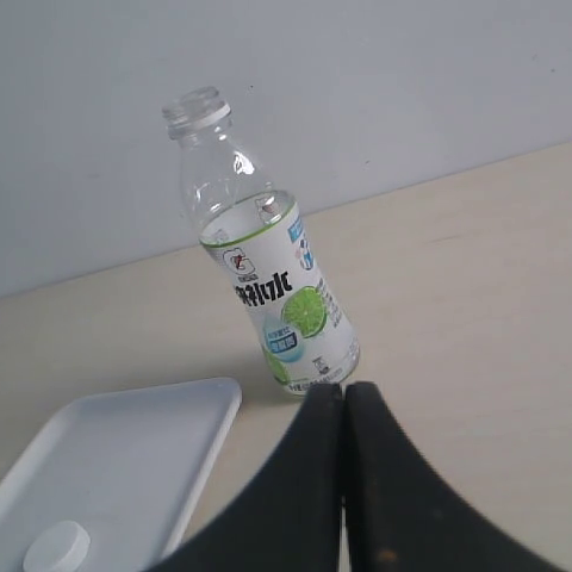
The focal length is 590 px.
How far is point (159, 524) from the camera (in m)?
0.393
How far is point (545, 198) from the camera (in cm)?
56.0
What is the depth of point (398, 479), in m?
0.081
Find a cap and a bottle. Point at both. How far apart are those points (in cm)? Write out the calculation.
Cap: pixel (56, 547), depth ≈ 38.9 cm
Bottle: pixel (265, 279), depth ≈ 39.4 cm
Offset in the image plane ≈ 22.2 cm
Depth offset = 39.4 - 38.9 = 0.5 cm
Total distance = sqrt(offset in the image plane^2 + depth offset^2) = sqrt(22.2^2 + 0.5^2) = 22.2 cm
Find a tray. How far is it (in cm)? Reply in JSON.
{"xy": [137, 440], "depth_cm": 47.1}
